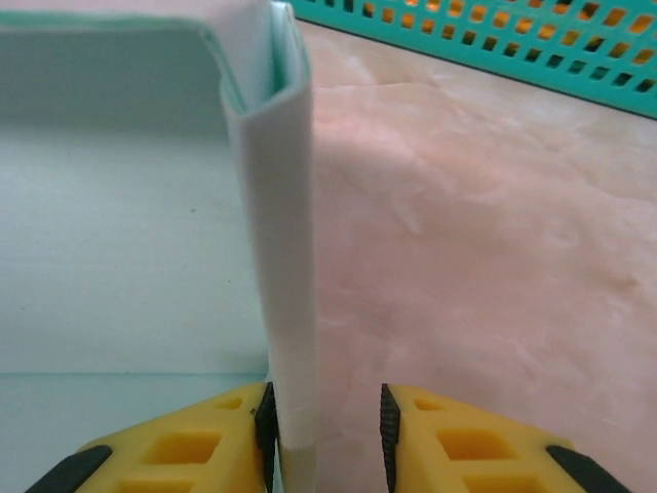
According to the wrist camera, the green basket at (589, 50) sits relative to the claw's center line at 0.075 m up.
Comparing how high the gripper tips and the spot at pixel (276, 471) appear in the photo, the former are higher.
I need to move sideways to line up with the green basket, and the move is 0.120 m to the right.
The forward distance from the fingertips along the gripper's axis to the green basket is 0.136 m.
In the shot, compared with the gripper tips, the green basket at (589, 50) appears higher.
